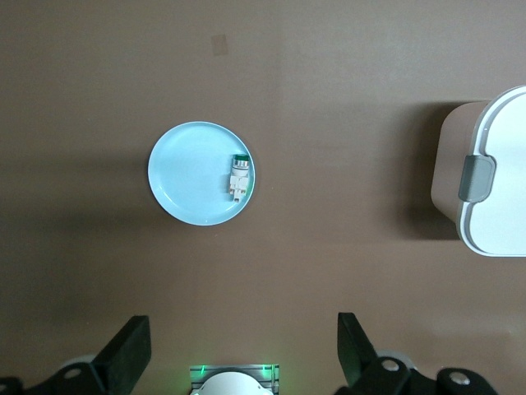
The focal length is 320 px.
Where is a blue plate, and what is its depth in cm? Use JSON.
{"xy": [191, 160], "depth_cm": 55.9}
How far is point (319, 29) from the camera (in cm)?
50.5
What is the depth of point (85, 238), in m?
0.602
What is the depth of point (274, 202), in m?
0.591
